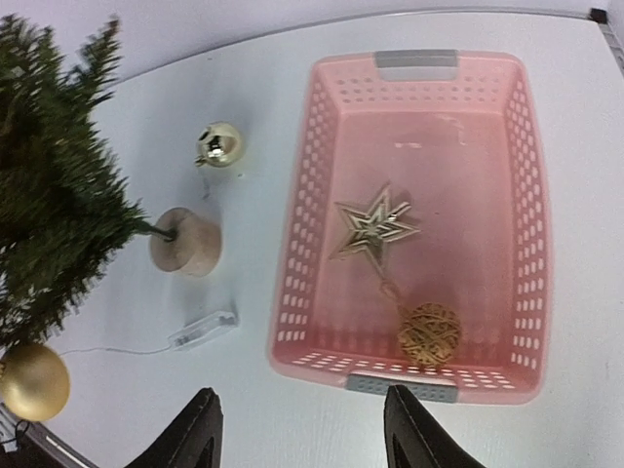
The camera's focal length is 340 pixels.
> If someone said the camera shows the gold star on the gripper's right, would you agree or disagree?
Agree.
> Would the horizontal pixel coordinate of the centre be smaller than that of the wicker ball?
Yes.
